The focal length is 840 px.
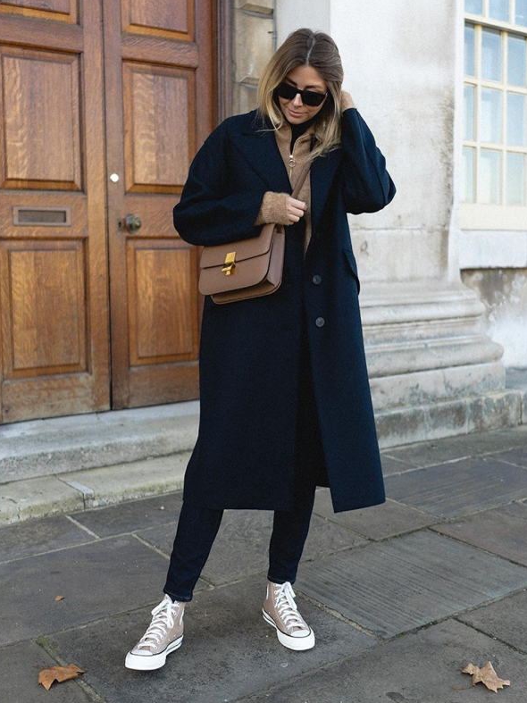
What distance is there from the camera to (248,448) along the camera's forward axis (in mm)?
2447

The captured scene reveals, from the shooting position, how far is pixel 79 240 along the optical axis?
4621 mm

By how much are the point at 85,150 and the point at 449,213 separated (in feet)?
7.57

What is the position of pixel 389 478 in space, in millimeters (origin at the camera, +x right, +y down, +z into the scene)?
(658, 660, 4398)

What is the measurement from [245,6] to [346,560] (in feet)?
10.8

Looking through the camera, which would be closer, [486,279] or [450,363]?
[450,363]

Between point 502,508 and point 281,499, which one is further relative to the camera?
point 502,508

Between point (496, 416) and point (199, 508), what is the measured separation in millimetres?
3433

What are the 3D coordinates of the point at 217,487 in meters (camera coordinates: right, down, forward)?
(-0.13, 0.39, 2.44)

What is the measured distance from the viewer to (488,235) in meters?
6.28

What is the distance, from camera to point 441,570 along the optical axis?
3199 millimetres

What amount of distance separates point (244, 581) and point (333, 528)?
69 cm

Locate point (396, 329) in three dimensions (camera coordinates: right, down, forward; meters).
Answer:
(0.81, -0.14, 5.16)

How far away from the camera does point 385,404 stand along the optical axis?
5.01 metres

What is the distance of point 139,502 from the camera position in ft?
13.1

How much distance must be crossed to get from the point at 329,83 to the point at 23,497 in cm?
236

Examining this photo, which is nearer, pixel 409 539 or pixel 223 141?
pixel 223 141

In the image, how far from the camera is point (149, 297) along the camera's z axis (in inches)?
191

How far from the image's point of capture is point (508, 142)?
22.1ft

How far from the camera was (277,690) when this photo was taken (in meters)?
2.34

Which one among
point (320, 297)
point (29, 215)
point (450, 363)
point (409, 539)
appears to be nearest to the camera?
point (320, 297)

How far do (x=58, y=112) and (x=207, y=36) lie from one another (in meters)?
1.02

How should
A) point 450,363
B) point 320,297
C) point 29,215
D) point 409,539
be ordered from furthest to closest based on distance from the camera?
point 450,363 → point 29,215 → point 409,539 → point 320,297
